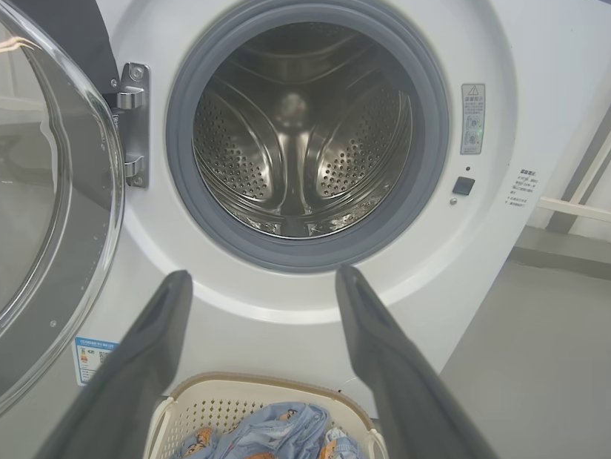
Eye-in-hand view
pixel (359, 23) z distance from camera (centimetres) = 34.3
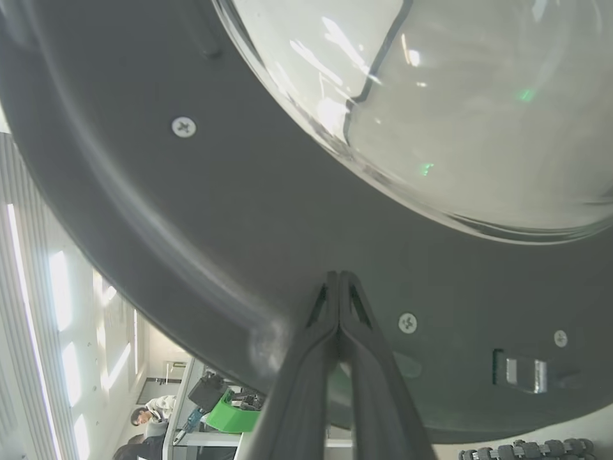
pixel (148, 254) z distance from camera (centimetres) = 8.8
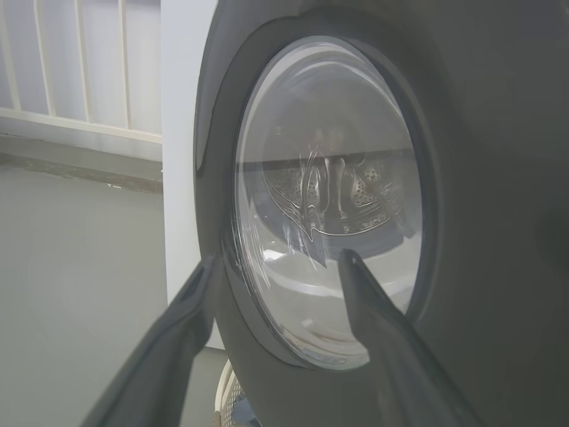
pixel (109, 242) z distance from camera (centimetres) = 91.2
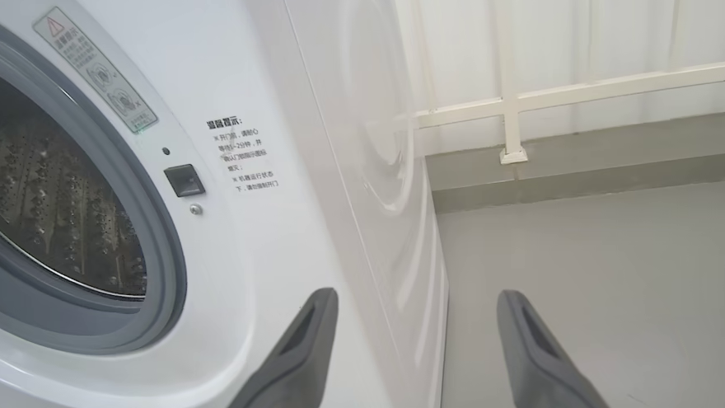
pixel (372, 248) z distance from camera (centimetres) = 33.8
